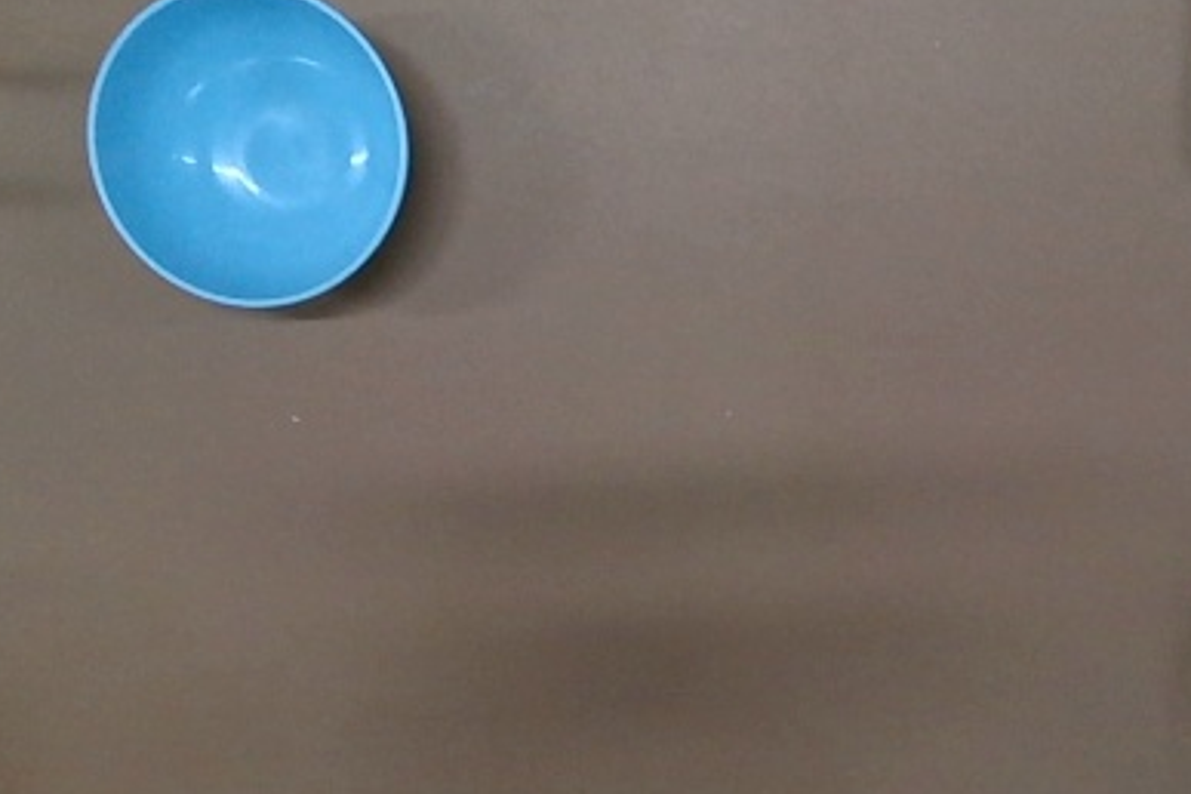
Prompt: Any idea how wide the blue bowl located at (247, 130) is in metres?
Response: Somewhere near 0.134 m.

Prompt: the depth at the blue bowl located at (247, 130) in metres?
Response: Maybe 0.538 m.

